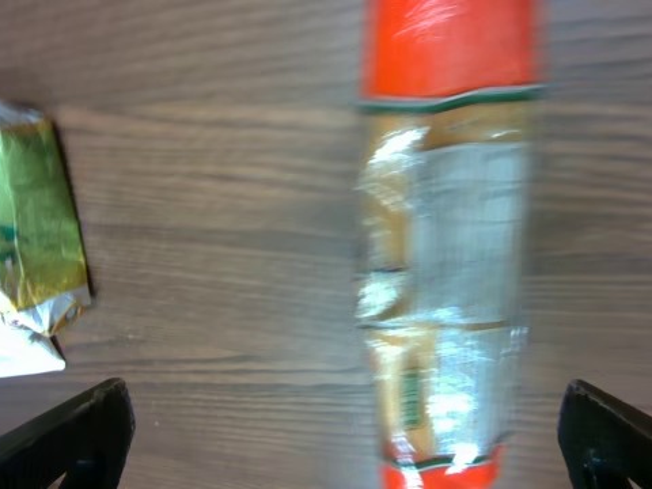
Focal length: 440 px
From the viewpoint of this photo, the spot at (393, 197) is 0.19 meters away.
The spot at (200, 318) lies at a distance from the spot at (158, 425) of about 0.12 meters.
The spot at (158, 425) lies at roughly 0.36 meters from the camera.
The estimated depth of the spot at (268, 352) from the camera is 0.30 meters.
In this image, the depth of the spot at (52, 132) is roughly 0.27 meters.
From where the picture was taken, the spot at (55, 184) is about 0.27 meters away.
